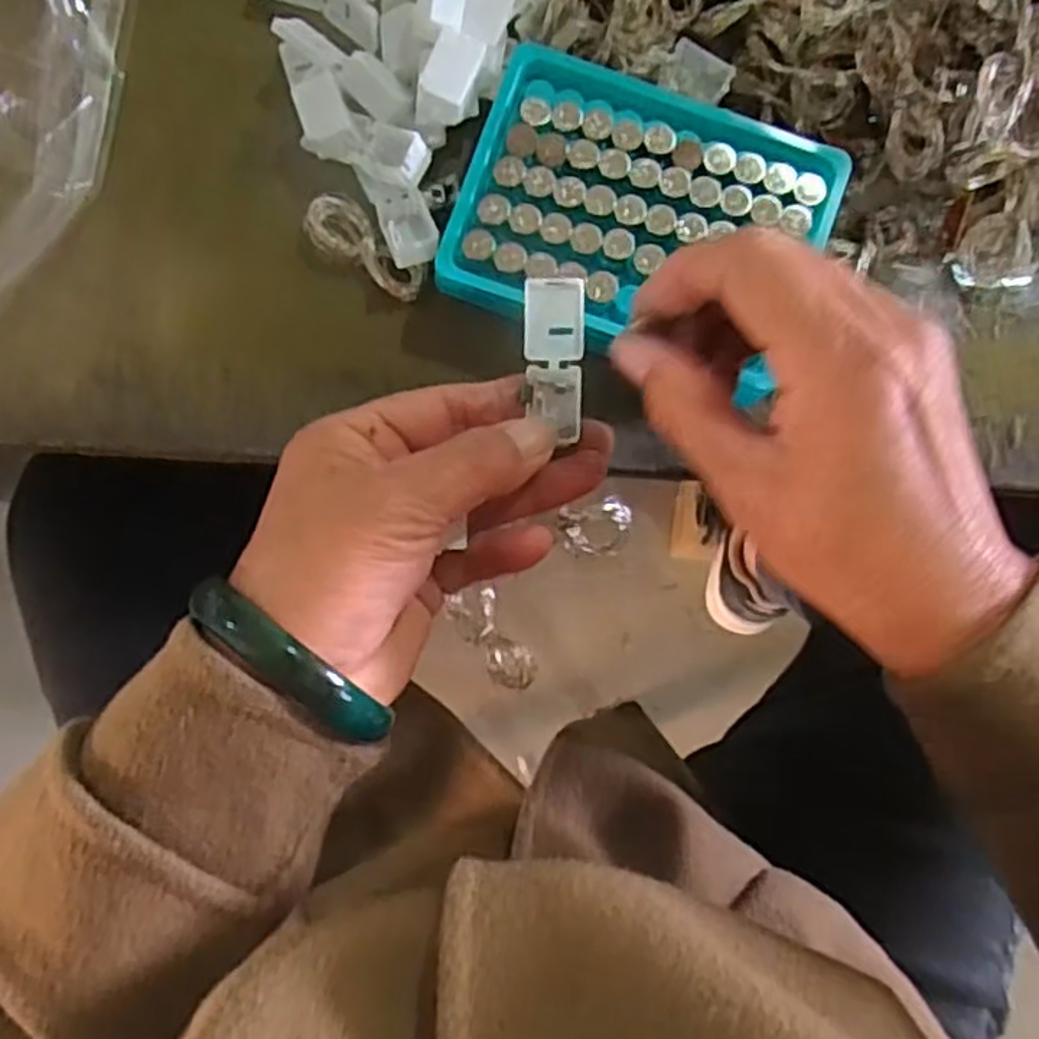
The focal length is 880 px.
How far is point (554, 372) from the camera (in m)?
0.282
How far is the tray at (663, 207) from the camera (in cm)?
31.6
